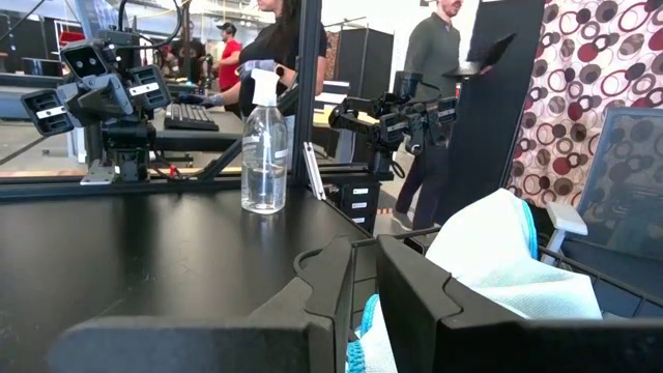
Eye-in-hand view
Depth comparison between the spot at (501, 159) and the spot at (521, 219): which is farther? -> The spot at (501, 159).
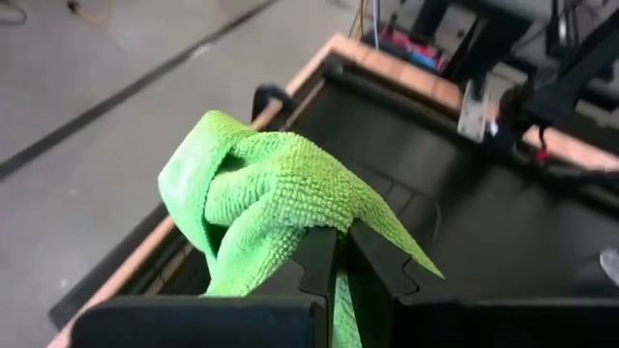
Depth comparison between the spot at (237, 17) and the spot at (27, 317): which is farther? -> The spot at (237, 17).
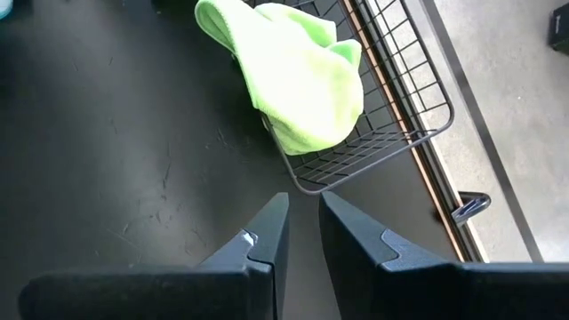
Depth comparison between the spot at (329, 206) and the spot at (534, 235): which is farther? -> The spot at (534, 235).
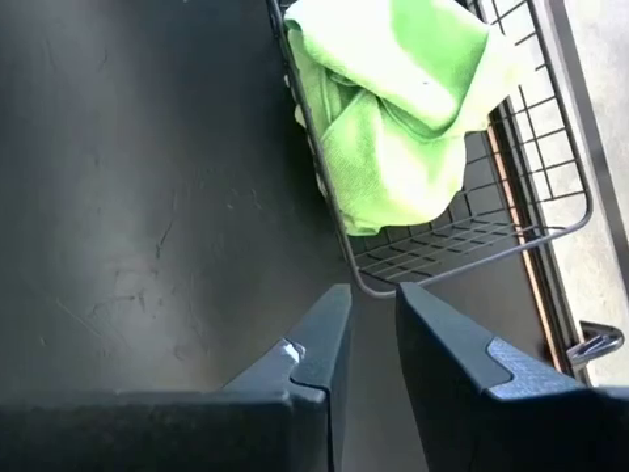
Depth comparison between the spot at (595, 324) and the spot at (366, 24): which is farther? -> The spot at (595, 324).
